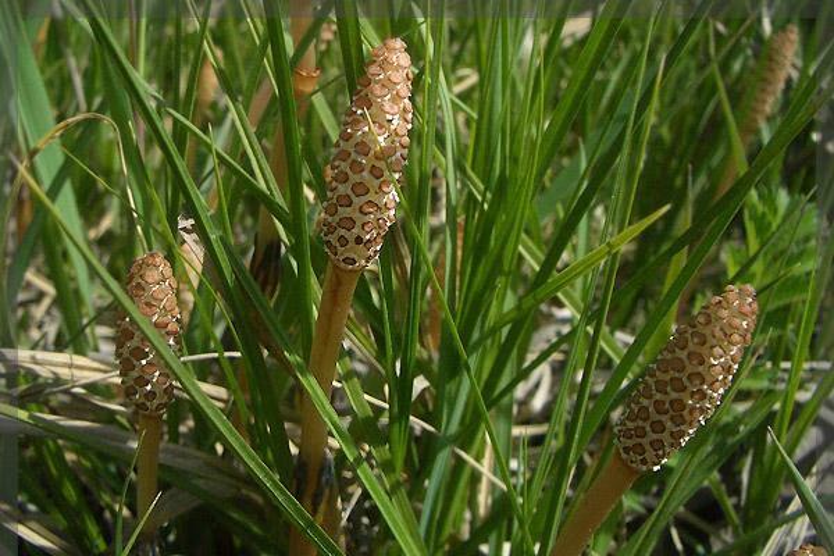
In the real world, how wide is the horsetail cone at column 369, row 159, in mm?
9 mm
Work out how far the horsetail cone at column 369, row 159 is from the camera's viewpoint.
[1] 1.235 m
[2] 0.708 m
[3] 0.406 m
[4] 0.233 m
[4]
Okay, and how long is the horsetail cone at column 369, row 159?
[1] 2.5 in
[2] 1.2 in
[2]
